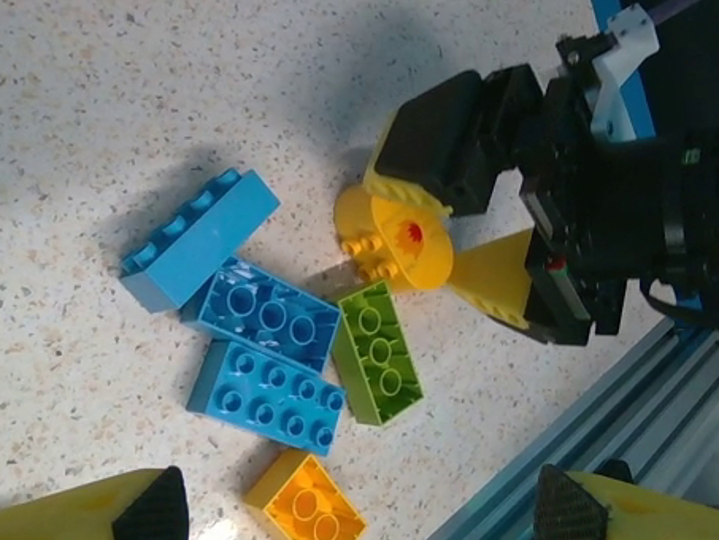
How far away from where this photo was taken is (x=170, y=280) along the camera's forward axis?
22.8cm

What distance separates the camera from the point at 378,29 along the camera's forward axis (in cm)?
35.1

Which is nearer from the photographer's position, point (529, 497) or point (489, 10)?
point (529, 497)

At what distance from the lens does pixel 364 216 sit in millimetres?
300

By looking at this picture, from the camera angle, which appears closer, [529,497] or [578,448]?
[529,497]

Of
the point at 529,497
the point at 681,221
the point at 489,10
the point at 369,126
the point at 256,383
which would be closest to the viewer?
the point at 681,221

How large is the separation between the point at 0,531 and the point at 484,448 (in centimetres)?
32.8

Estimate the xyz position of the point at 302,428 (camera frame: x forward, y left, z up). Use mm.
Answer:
(266, 25, -68)

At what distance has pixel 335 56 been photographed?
0.329 m

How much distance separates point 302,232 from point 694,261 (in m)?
0.170

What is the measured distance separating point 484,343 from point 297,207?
149 millimetres

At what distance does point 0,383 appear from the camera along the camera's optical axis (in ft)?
0.709

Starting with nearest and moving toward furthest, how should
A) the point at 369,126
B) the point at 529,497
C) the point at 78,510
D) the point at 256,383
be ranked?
the point at 78,510
the point at 256,383
the point at 369,126
the point at 529,497

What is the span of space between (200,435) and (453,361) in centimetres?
15.7

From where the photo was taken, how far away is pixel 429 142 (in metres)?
0.246

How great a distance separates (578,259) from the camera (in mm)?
247

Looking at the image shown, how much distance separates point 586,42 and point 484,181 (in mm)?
111

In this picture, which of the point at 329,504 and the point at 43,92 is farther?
the point at 329,504

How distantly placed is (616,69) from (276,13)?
0.165 m

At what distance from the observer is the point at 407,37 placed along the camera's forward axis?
0.365 m

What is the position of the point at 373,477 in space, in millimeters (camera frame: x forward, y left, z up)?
(313, -7, -105)

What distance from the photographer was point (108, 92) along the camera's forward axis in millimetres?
252

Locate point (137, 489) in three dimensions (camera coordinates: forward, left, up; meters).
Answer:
(0.079, 0.029, -0.028)
